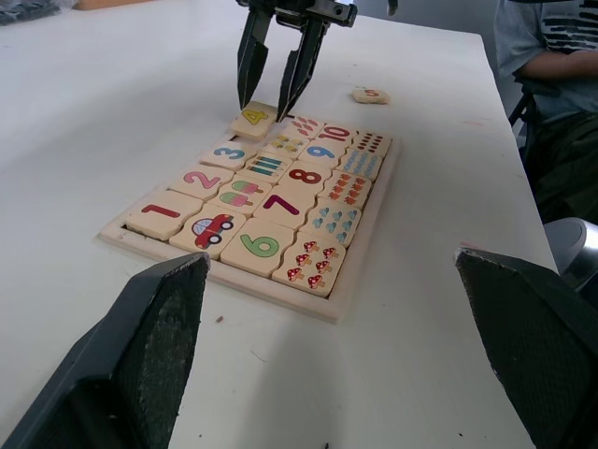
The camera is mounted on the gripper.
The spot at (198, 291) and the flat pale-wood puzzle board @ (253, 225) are 10.6 cm apart.
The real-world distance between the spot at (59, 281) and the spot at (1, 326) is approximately 2.7 cm.
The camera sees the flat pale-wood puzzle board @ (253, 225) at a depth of 20.0 cm.
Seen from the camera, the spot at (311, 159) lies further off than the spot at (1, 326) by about 12.5 cm.
